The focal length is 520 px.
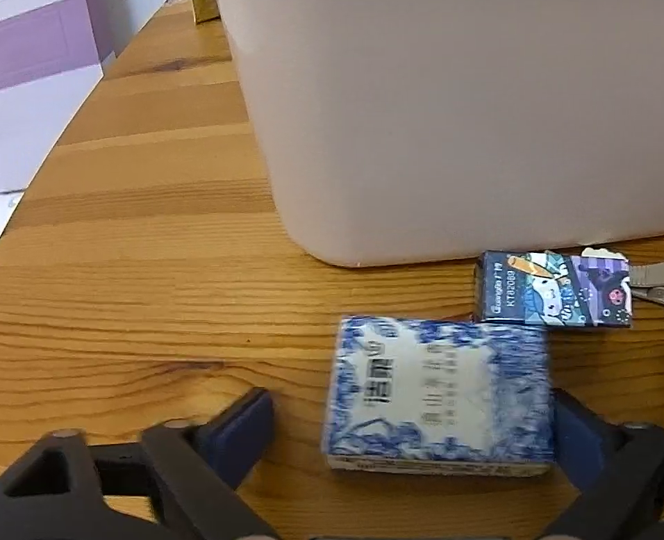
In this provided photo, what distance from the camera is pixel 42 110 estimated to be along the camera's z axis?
585 mm

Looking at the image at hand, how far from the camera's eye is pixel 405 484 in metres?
0.142

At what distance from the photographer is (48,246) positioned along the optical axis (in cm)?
22.8

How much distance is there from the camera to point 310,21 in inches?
4.31

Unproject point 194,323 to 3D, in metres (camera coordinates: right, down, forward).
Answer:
(-0.051, 0.020, 0.189)

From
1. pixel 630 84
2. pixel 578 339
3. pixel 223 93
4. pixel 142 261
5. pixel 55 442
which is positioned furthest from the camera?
pixel 223 93

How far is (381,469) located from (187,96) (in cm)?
25.2

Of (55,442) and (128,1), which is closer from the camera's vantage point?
(55,442)

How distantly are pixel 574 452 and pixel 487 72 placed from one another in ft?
0.314

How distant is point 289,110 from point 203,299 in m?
0.090

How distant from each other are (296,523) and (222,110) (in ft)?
0.732

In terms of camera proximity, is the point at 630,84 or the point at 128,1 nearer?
the point at 630,84

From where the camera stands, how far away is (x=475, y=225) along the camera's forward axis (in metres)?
0.168

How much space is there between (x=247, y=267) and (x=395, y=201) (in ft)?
0.238

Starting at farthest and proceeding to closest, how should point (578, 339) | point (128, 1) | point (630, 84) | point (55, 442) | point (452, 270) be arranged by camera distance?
point (128, 1) → point (452, 270) → point (578, 339) → point (630, 84) → point (55, 442)

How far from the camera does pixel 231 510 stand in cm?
7.2

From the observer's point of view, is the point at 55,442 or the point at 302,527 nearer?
the point at 55,442

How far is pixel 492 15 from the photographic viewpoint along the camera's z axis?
4.12 inches

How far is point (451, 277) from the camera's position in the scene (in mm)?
189

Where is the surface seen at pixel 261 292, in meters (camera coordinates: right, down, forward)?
(-0.027, 0.008, 0.195)

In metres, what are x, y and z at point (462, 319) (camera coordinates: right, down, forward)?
(0.046, 0.017, 0.177)

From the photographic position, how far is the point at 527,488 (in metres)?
0.135

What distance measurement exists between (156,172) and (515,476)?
0.700 feet
